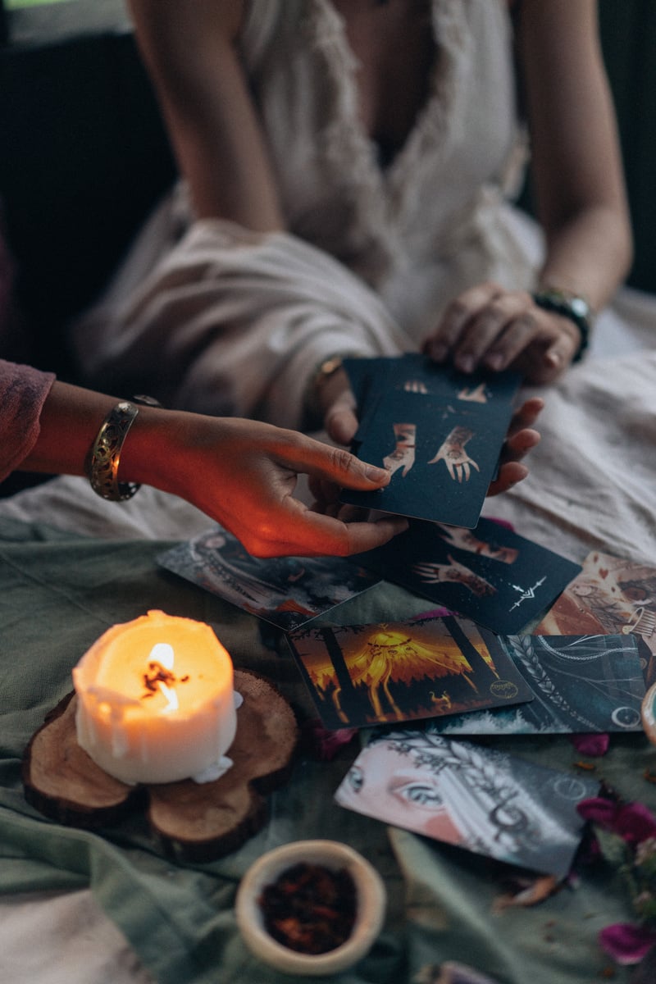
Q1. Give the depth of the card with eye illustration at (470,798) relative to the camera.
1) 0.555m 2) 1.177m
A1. 1

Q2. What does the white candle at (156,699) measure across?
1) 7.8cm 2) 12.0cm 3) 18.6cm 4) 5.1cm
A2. 1

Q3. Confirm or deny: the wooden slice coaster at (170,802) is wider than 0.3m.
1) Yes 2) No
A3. 2

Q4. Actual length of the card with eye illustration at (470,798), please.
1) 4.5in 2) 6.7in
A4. 1

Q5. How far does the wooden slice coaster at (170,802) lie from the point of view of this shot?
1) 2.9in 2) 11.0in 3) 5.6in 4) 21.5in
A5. 4

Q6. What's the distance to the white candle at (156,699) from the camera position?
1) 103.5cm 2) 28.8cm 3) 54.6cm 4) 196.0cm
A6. 3

